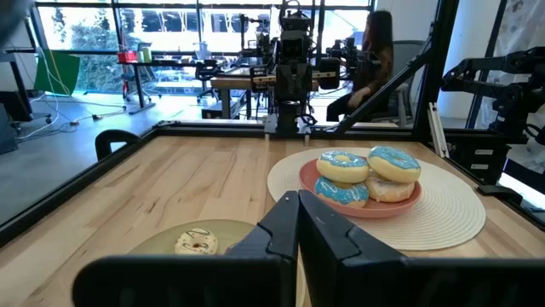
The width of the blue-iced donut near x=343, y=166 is 79 mm.
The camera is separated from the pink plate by 384 mm.
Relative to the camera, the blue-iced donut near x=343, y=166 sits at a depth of 418 mm.
